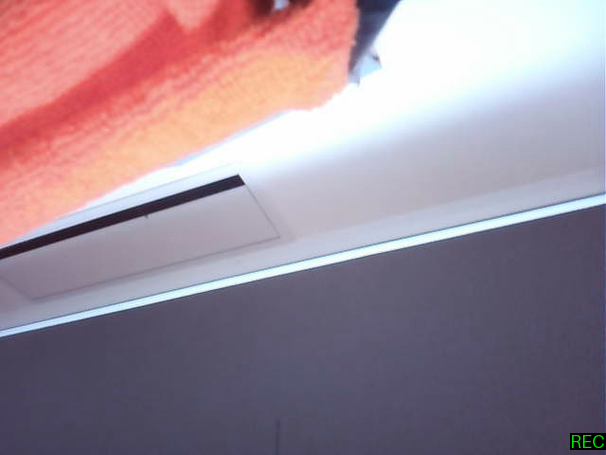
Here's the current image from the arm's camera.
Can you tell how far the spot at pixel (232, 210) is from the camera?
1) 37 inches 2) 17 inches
2) 17 inches
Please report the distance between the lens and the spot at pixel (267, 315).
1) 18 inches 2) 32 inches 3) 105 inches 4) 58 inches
1) 18 inches
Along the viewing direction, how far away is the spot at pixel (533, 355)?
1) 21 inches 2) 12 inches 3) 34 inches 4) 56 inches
2) 12 inches
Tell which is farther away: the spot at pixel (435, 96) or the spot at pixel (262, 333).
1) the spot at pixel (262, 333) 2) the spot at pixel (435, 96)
1) the spot at pixel (262, 333)
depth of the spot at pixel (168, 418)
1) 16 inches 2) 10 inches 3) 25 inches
1) 16 inches
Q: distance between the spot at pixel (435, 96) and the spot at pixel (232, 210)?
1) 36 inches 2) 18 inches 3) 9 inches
3) 9 inches
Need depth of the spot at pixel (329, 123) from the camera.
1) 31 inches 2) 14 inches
2) 14 inches
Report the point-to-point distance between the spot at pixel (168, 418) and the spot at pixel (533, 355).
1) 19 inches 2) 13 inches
2) 13 inches
